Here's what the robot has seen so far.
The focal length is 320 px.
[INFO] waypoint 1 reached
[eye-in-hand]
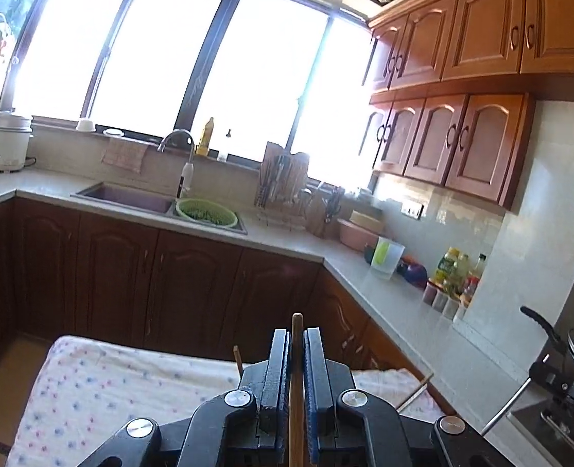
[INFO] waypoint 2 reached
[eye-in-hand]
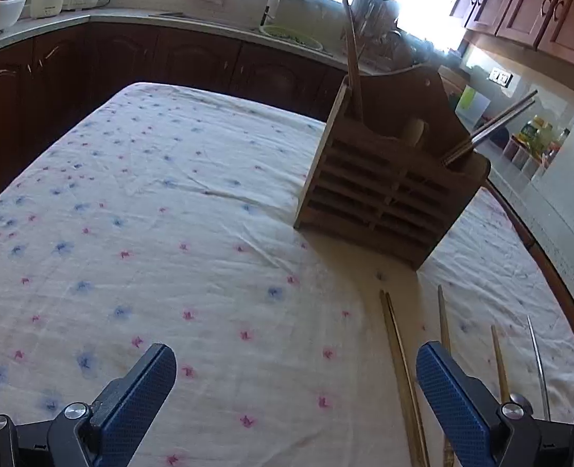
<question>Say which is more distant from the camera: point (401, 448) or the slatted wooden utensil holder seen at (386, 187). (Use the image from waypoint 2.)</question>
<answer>the slatted wooden utensil holder seen at (386, 187)</answer>
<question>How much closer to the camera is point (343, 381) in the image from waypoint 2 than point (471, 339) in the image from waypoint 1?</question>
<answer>2.3 feet</answer>
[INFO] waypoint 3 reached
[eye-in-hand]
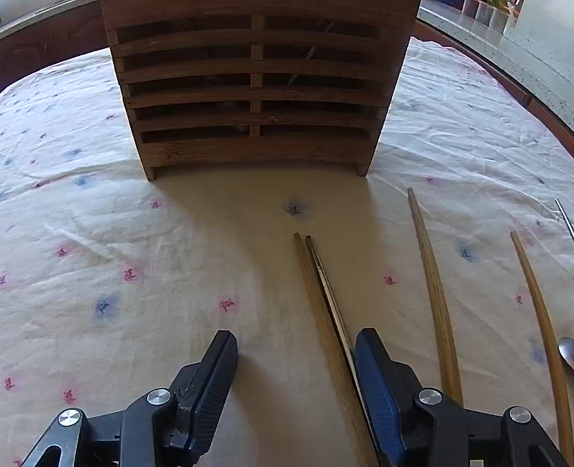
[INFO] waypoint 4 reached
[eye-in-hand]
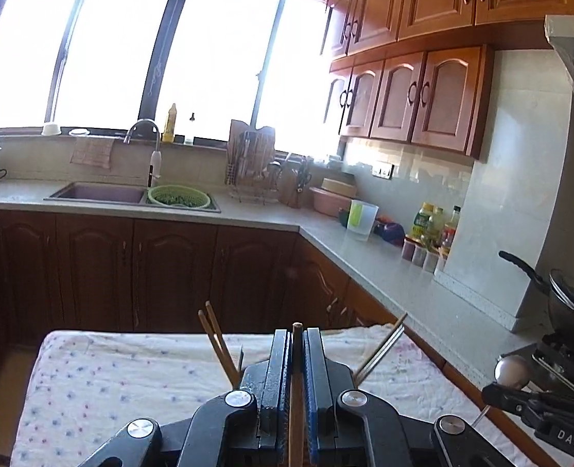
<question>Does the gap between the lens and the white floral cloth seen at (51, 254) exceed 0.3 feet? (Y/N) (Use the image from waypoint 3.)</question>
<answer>Y</answer>
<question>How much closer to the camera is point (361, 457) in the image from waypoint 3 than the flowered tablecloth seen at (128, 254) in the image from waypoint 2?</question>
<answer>0.4 feet</answer>
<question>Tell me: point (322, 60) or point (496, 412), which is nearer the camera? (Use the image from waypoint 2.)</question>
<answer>point (496, 412)</answer>
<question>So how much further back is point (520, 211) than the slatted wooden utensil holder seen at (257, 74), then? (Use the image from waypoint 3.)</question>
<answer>approximately 0.2 feet</answer>
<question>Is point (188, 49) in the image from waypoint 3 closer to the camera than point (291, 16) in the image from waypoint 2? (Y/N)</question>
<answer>Y</answer>
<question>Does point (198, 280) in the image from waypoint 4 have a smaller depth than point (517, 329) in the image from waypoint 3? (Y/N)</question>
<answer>N</answer>
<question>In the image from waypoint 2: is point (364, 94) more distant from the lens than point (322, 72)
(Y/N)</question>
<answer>N</answer>
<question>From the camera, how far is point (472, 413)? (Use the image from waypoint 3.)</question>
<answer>approximately 0.2 feet</answer>
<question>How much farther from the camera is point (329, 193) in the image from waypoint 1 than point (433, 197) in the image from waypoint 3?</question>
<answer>5.3 feet</answer>
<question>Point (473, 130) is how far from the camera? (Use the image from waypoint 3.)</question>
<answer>approximately 0.9 feet</answer>
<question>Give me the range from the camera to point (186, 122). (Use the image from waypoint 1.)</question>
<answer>approximately 5.9 feet</answer>
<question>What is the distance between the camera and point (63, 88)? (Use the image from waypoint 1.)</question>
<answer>approximately 5.0 feet</answer>
